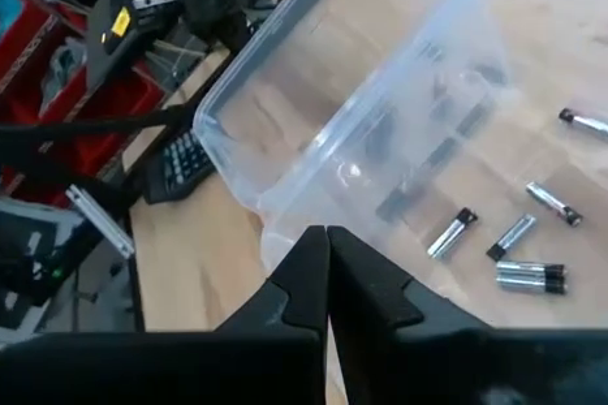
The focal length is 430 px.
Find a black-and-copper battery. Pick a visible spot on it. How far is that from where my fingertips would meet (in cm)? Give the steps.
Where the fingertips would meet: at (331, 244), depth: about 10.9 cm
Black-and-copper battery: at (462, 220), depth: about 34.9 cm
Ahead = object depth - fingertip depth = 34.9 - 10.9 = 24.0 cm
Right of the fingertips: about 13.1 cm
Down from the fingertips: about 2.2 cm
Straight-line distance = sqrt(ahead^2 + right^2 + down^2) = sqrt(24.0^2 + 13.1^2 + 2.2^2) = 27.4 cm
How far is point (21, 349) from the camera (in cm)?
3.4
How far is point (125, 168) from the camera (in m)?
0.838
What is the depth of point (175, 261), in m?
0.594
